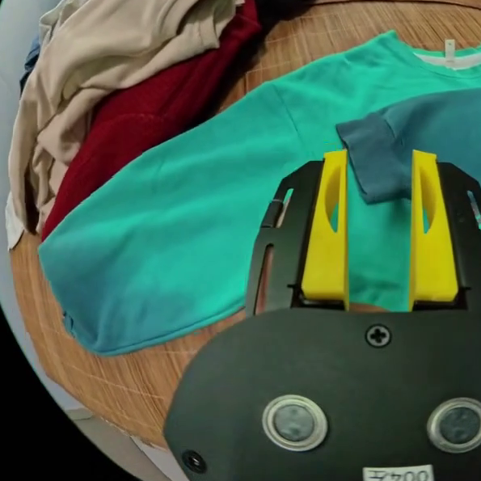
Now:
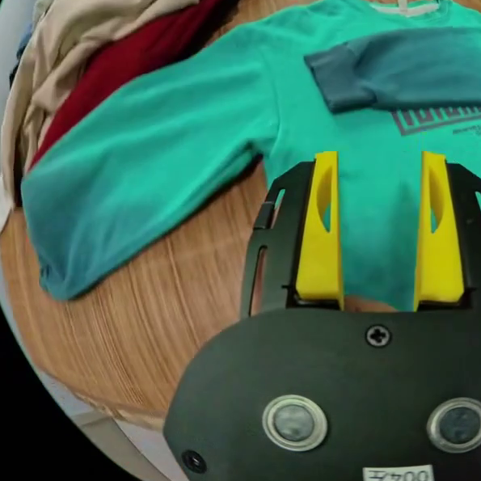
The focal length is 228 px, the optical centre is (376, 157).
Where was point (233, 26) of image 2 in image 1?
[260, 76]
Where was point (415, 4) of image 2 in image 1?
[462, 53]
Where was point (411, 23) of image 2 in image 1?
[458, 81]
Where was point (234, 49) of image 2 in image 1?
[263, 113]
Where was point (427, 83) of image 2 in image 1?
[476, 171]
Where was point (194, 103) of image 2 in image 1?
[221, 182]
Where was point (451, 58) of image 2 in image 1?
out of view
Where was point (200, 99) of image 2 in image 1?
[228, 178]
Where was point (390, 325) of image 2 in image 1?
on the gripper
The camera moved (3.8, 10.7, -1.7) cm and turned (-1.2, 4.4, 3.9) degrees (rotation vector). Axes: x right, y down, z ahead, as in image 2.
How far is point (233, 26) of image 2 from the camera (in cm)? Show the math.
Match in image 1: (260, 76)
Lens distortion: too large to triangulate
Depth by eye ≈ 32.2 cm
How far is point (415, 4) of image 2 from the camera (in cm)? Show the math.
Match in image 1: (462, 53)
Lens distortion: too large to triangulate
Depth by eye ≈ 41.9 cm
